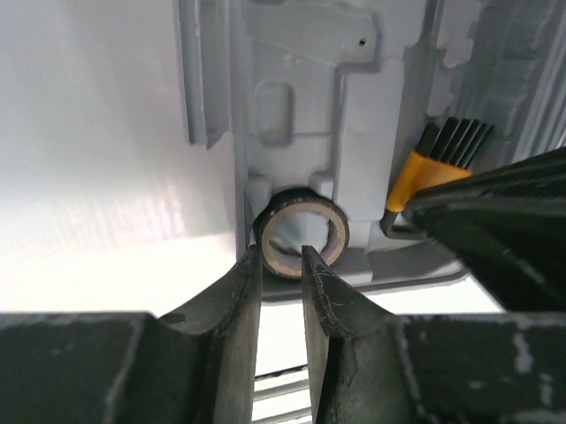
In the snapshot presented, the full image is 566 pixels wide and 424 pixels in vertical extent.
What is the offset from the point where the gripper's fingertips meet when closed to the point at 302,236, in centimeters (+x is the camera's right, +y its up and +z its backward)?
(1.0, 0.8, -0.2)

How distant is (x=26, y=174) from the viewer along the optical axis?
0.131 metres

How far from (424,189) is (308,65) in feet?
0.239

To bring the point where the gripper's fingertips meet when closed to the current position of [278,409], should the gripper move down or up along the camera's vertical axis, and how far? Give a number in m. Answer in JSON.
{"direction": "down", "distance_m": 0.114}

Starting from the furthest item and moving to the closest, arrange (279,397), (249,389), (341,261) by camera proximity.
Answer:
(279,397)
(341,261)
(249,389)

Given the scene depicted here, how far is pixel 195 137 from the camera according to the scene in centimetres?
13.0

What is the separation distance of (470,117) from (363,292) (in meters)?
0.091

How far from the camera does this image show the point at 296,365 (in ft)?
0.702

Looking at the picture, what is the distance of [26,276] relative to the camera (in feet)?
0.493

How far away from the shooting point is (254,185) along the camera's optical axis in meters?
0.140

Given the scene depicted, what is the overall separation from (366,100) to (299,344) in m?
0.145

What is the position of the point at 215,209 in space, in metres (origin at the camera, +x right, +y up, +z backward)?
(-0.031, 0.001, -0.154)

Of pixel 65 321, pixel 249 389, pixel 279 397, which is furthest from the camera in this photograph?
pixel 279 397

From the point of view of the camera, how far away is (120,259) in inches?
6.13

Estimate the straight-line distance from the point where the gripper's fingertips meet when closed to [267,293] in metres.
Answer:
0.020

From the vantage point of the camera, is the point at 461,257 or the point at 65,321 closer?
the point at 65,321

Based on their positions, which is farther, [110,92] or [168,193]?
[168,193]

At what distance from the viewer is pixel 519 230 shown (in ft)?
0.354

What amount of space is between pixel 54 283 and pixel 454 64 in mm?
195

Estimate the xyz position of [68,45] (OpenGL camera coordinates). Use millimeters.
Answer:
(-74, 57, -115)

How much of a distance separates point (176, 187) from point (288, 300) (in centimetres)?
7.1

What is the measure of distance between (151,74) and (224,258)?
86mm

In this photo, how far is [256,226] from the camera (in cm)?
14.7

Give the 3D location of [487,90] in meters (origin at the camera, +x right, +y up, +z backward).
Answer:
(0.084, 0.051, -0.142)

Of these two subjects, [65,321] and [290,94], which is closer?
[65,321]

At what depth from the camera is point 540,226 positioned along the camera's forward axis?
101 millimetres

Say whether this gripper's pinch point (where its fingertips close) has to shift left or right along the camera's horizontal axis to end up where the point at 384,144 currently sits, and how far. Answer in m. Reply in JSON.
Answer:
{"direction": "right", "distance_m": 0.043}
